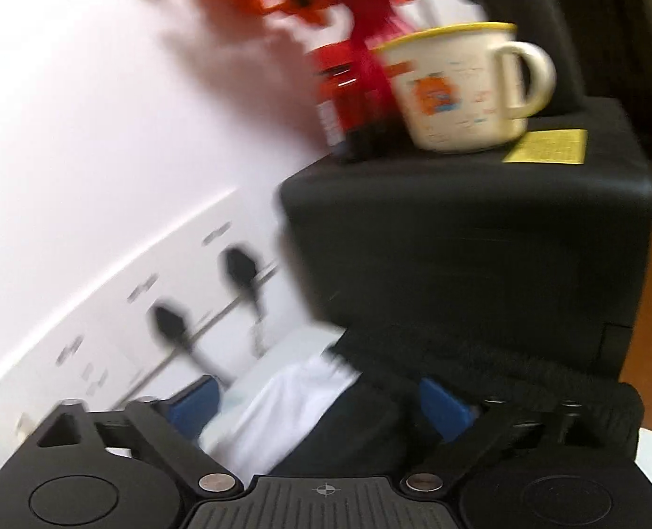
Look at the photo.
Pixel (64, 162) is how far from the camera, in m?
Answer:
Around 0.229 metres.
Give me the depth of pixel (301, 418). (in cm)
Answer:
About 27.6 centimetres from the camera.
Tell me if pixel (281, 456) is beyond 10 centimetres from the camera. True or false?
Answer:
True
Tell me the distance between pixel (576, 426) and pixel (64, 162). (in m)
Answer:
Straight line: 0.352 metres.
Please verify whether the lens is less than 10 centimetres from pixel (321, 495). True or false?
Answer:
True
